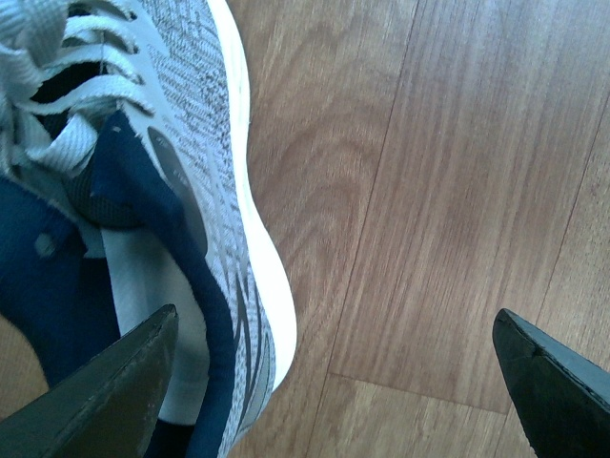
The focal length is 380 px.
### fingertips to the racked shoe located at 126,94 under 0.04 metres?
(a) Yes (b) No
(b) No

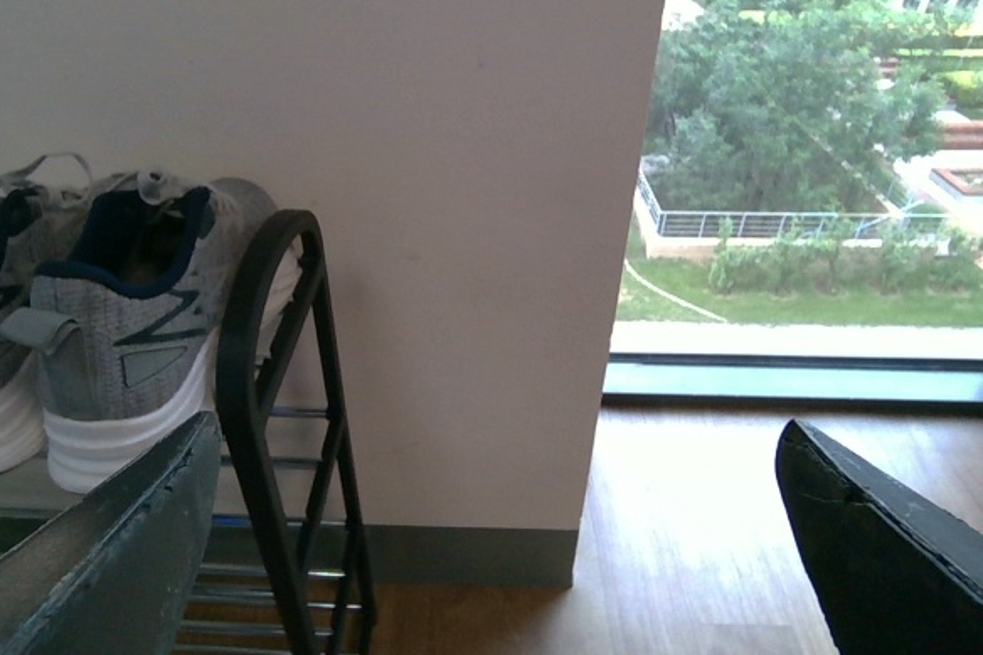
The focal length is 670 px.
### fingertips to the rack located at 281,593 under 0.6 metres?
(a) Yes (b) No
(a) Yes

